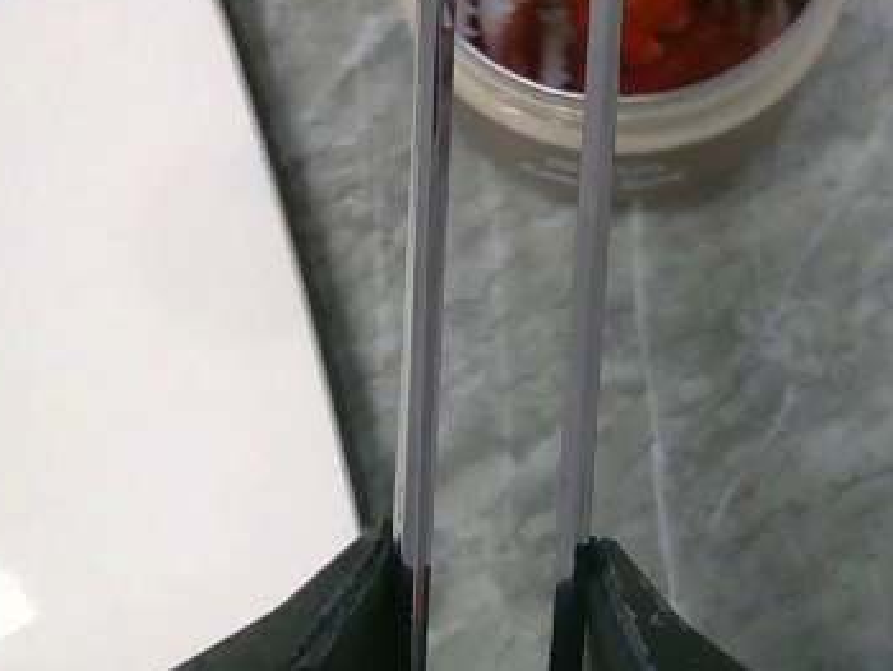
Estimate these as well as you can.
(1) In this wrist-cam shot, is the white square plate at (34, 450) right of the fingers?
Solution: no
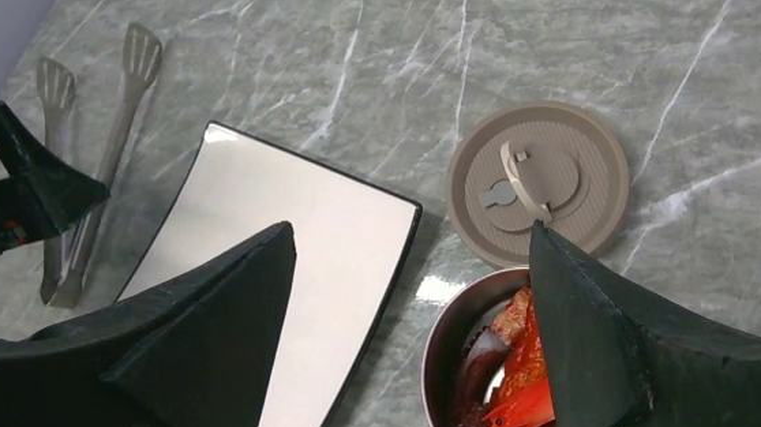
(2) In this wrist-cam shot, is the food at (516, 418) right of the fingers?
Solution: yes
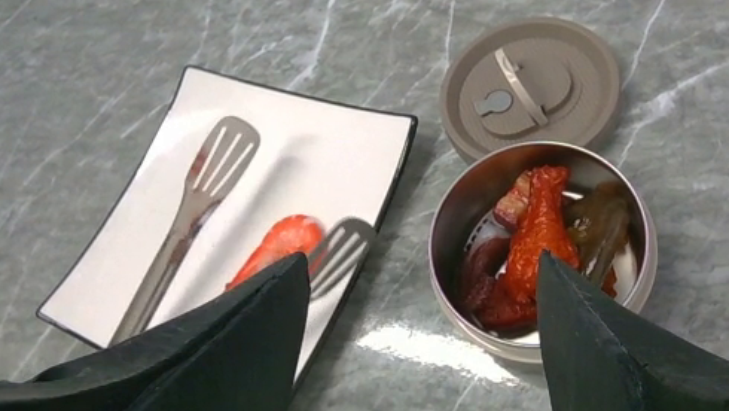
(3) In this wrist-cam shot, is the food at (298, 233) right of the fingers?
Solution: no
